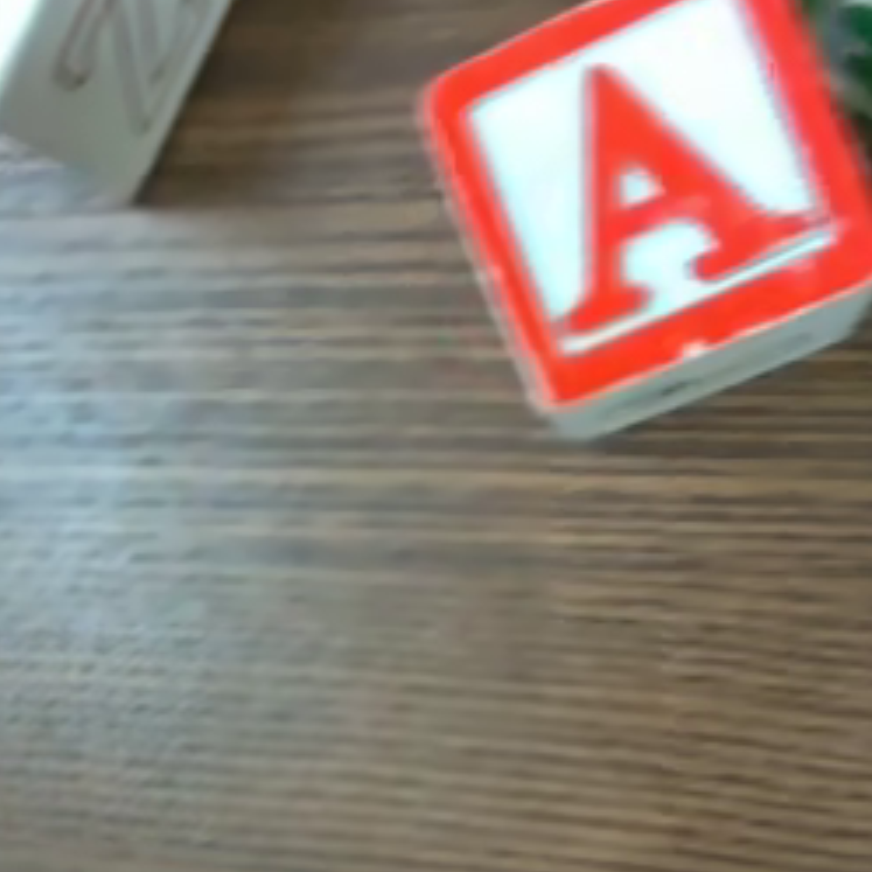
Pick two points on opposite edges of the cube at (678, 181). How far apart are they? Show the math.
Actual size ≈ 3.0 cm
Edges: (476, 267), (838, 115)
Apparent size = √((838 - 476)² + (267 - 115)²) = 393 px
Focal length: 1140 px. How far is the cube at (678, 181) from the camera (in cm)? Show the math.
Distance = focal length · actual size / apparent size = 1140 · 3.0 / 393 = 8.7 cm
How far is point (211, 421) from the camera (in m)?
0.131
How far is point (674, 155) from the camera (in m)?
0.089
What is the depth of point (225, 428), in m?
0.131
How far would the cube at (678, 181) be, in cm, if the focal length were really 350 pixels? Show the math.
Distance = focal length · actual size / apparent size = 350 · 3.0 / 393 = 2.7 cm
